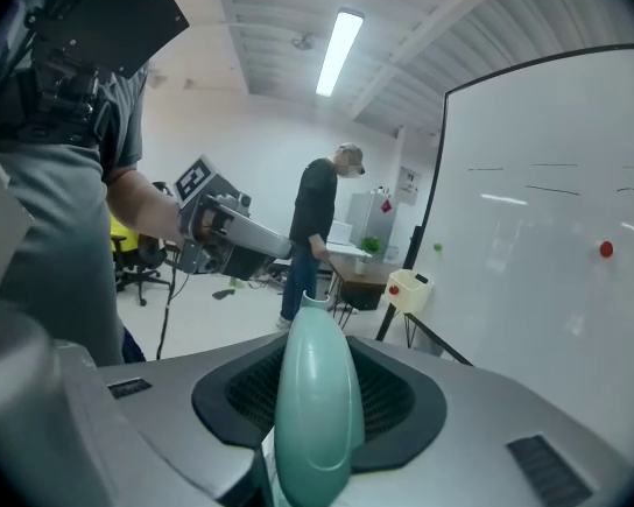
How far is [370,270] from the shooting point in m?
1.455

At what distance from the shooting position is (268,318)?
1817mm

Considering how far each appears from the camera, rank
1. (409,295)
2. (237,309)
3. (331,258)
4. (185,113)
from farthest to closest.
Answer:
(185,113)
(237,309)
(331,258)
(409,295)

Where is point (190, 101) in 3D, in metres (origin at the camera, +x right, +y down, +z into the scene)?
(-2.185, -2.539, 2.012)

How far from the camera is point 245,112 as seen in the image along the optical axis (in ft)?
7.468

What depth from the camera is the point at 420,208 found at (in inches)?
119.93

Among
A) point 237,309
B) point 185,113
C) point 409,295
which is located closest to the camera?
point 409,295

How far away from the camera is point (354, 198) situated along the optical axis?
109.53 inches

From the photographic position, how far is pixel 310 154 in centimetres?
267.0

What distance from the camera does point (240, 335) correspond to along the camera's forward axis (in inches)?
58.77

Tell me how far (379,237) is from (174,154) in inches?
145.19

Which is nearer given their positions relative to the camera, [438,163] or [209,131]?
[438,163]

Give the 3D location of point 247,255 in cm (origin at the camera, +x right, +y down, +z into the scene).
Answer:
(-9.1, 0.4, 22.3)

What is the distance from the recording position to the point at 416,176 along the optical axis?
2.845 meters

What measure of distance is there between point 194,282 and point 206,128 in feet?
8.005

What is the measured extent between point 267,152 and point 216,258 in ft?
9.617

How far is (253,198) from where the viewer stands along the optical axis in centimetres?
272.3

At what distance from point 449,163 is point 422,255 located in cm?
35.7

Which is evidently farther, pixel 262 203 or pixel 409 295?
pixel 262 203

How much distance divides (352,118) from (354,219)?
70.75 inches

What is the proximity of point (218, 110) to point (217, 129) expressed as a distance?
0.362 m

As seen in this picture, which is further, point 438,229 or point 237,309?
point 237,309

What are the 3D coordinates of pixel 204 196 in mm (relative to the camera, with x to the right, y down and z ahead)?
(-138, -69, 189)
